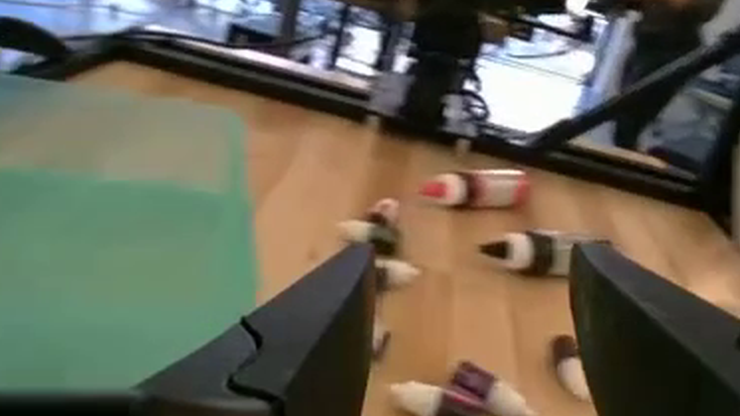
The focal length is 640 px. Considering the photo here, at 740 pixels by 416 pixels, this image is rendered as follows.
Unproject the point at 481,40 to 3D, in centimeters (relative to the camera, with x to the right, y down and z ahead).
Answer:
(12.2, -18.4, 68.6)

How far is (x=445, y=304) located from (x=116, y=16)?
3.616 meters

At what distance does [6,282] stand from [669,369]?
376mm

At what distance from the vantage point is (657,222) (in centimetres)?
67.9

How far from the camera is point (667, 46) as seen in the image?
243.0cm

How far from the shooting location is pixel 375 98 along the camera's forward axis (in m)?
0.777

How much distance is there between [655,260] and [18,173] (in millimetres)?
536

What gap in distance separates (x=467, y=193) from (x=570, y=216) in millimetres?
127

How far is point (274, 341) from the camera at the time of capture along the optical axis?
0.072 metres

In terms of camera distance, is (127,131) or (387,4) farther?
(387,4)

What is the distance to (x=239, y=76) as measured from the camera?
2.467 feet

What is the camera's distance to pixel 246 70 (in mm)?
784

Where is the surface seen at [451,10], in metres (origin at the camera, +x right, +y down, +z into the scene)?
(0.075, -0.180, 0.571)

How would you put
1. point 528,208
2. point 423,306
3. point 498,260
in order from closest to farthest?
point 423,306 < point 498,260 < point 528,208

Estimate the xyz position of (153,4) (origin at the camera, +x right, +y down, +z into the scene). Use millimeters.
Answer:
(-1266, -1203, 3805)

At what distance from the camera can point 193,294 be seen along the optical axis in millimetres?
393

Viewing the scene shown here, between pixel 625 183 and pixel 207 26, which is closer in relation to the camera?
pixel 625 183

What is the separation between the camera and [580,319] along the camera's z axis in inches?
3.89

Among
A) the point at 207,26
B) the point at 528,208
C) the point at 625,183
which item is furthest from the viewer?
the point at 207,26

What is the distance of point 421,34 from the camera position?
0.695 m

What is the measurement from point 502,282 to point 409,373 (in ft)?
0.481

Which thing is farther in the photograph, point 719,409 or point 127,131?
point 127,131

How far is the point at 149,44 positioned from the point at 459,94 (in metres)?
0.371
